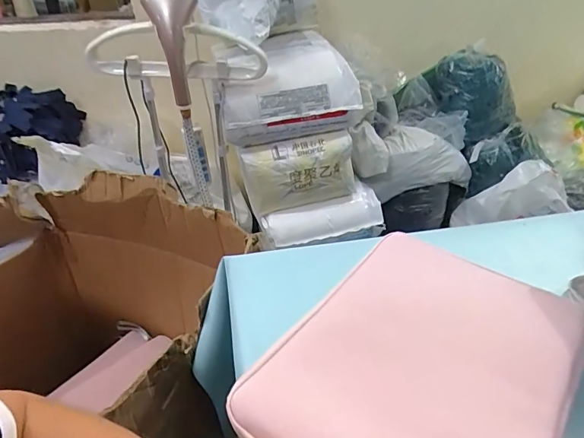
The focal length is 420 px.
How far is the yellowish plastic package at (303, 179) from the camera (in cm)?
125.0
